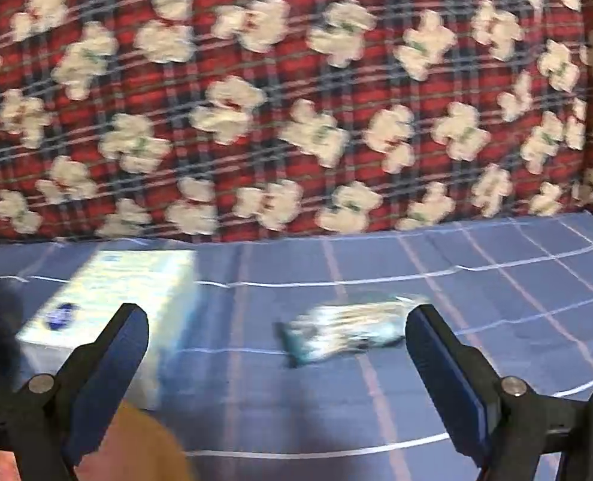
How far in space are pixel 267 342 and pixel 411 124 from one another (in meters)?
0.296

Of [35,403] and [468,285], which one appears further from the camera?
[468,285]

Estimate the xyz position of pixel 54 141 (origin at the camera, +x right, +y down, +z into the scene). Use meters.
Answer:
(-0.277, -0.109, 0.344)

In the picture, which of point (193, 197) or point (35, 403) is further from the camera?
point (193, 197)

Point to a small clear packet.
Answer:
[348,330]

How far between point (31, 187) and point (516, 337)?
1.749 ft

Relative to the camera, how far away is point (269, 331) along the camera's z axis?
0.281 m

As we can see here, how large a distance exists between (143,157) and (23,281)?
0.662 feet

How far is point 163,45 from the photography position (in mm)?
318

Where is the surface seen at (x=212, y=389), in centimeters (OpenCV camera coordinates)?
(-5.4, 9.9, 22.4)

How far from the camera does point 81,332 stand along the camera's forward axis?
0.191 metres

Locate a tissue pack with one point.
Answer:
(114, 303)

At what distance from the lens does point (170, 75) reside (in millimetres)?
335

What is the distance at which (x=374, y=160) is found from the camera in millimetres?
419

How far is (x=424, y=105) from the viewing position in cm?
39.4

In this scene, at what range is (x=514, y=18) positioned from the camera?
340 millimetres

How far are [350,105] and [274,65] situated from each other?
96 millimetres

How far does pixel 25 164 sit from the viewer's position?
0.347m

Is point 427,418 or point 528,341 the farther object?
point 528,341
